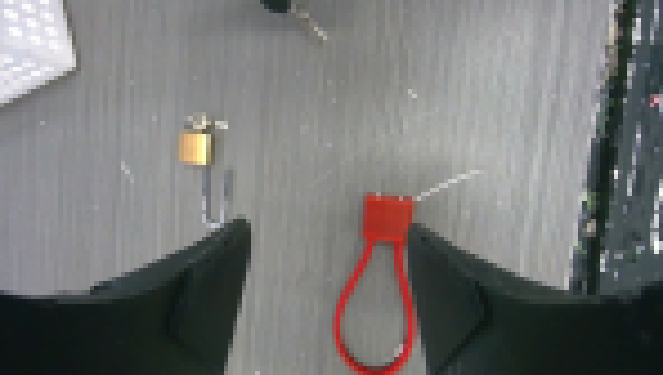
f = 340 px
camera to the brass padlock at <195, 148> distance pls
Somewhere near 28.3 centimeters.
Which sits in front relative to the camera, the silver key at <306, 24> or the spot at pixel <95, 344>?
The spot at pixel <95, 344> sits closer.
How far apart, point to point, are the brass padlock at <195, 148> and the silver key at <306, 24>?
approx 13.6 centimeters
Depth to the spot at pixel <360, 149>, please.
Somewhere near 25.4 centimeters.
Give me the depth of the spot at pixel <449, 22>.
Somewhere near 23.3 centimeters.
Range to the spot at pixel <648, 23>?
I'd estimate 20.1 centimeters.
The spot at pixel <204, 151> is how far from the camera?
28.2 centimeters or so.
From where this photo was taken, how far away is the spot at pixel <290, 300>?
Approximately 27.6 centimeters.
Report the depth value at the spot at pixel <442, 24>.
Somewhere near 23.4 centimeters.
